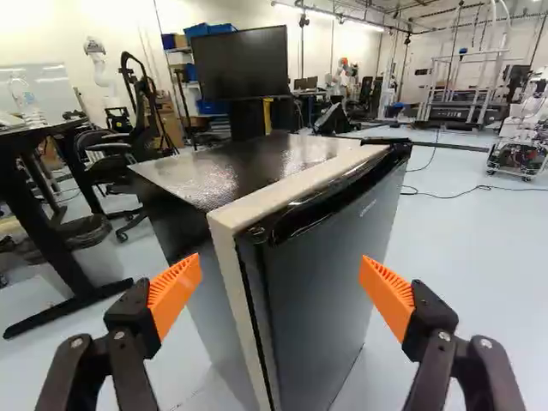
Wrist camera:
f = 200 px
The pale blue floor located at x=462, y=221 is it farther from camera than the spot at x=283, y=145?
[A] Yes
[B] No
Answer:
A
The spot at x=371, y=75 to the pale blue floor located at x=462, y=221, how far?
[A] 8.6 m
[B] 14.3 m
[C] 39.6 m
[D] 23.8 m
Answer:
A
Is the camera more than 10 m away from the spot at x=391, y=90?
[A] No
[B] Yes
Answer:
A
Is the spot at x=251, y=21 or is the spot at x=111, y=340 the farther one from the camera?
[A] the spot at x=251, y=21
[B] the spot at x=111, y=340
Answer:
A
